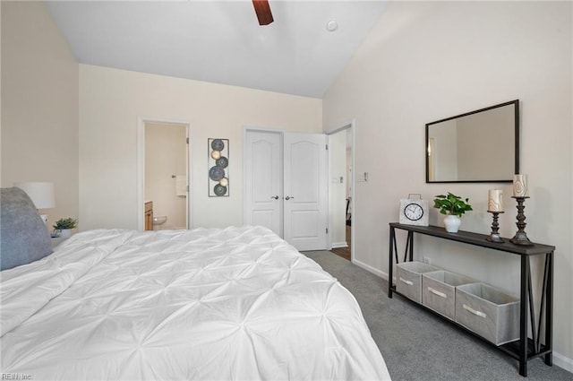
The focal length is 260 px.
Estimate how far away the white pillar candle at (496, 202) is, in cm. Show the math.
Opposite edges: (495, 189), (495, 212)
Real span ≈ 16.5 cm
Apparent span = 212 - 189 = 23 px
Depth = focal length * real span / apparent span = 260 * 16.5 / 23 = 186.5 cm
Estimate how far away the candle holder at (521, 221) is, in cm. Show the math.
Opposite edges: (521, 196), (522, 245)
Real span ≈ 32.1 cm
Apparent span = sqrt((522 - 521)^2 + (245 - 196)^2) = 49 px
Depth = focal length * real span / apparent span = 260 * 32.1 / 49 = 170.3 cm
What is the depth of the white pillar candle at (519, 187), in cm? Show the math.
Opposite edges: (520, 174), (520, 197)
Real span ≈ 15.4 cm
Apparent span = 197 - 174 = 23 px
Depth = focal length * real span / apparent span = 260 * 15.4 / 23 = 174.1 cm
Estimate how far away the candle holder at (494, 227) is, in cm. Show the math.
Opposite edges: (496, 212), (496, 242)
Real span ≈ 21.5 cm
Apparent span = 242 - 212 = 30 px
Depth = focal length * real span / apparent span = 260 * 21.5 / 30 = 186.3 cm
